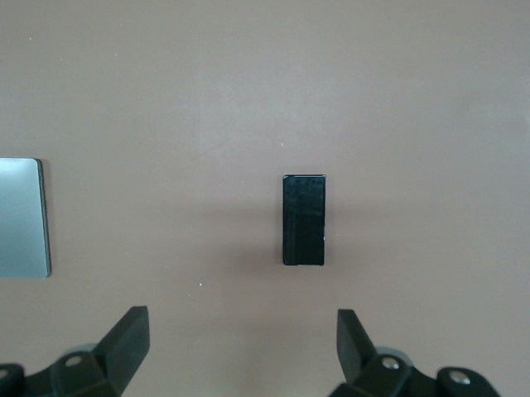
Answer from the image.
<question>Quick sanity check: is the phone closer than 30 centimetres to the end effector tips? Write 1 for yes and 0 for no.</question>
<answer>0</answer>
